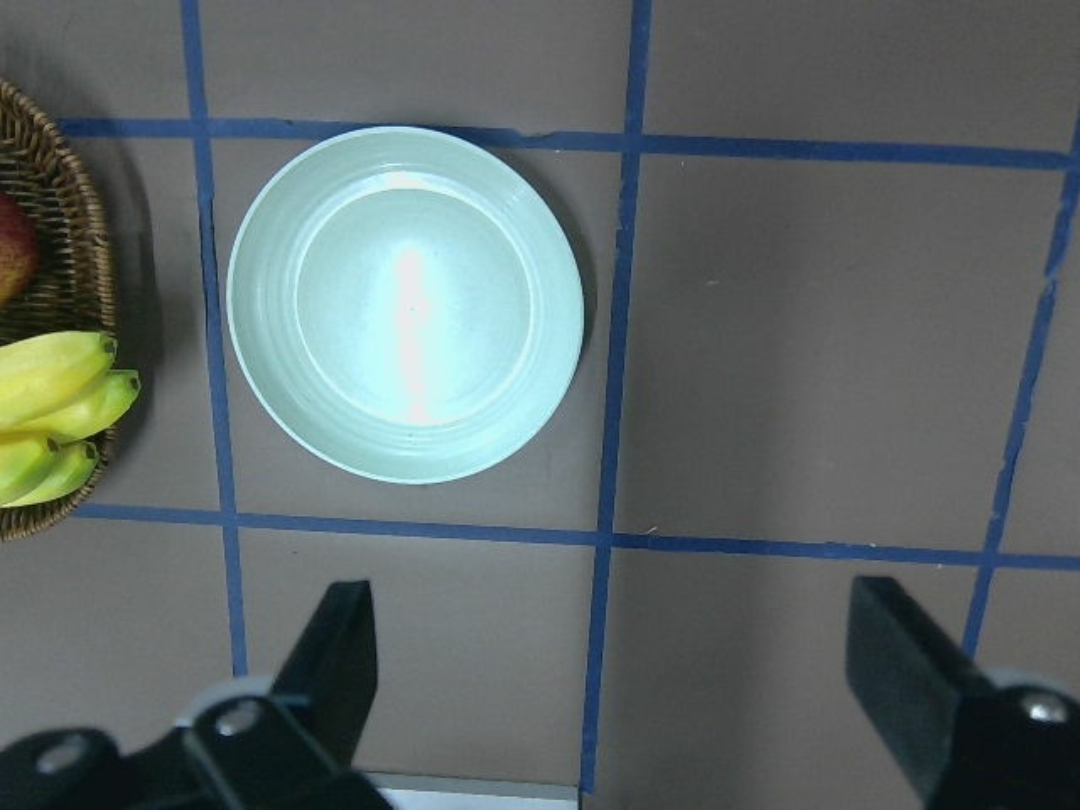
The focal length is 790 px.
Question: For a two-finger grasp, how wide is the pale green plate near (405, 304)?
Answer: It measures about 20 centimetres.

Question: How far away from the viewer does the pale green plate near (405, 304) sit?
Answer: I'd estimate 45 centimetres.

